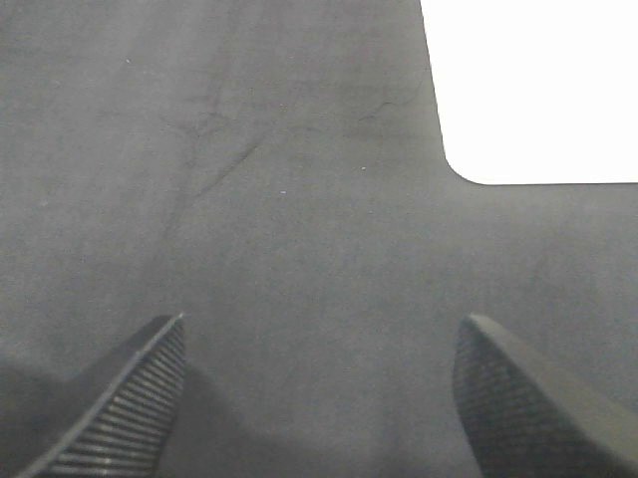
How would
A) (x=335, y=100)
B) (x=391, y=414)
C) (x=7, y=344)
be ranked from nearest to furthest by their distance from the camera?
(x=391, y=414), (x=7, y=344), (x=335, y=100)

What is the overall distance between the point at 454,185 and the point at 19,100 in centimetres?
41.3

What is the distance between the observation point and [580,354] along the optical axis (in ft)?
1.06

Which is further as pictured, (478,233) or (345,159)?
(345,159)

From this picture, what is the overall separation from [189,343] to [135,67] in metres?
0.30

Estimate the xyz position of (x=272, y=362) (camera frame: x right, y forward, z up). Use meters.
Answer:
(-0.031, 0.329, -0.093)

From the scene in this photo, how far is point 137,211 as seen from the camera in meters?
0.40

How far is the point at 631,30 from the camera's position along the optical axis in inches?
19.70

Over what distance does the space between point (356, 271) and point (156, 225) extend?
16.2 centimetres

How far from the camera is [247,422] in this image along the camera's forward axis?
12.20 inches

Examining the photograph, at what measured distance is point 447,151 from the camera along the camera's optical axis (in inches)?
16.65

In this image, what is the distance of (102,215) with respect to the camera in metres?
0.40

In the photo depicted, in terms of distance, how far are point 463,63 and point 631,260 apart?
235mm

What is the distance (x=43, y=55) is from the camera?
1.701ft

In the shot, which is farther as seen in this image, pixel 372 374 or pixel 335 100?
pixel 335 100

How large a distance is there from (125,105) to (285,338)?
28.1cm

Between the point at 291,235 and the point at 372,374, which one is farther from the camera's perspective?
the point at 291,235

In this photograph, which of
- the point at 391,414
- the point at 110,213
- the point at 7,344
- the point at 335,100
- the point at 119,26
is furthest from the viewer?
the point at 119,26

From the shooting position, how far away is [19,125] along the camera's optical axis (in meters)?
0.46

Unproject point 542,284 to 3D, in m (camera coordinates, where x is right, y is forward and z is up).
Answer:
(0.156, 0.351, -0.044)

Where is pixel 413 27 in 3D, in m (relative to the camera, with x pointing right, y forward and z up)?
(0.097, 0.518, 0.201)

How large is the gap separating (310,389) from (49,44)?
0.45 m

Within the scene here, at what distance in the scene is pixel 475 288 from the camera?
1.154 ft
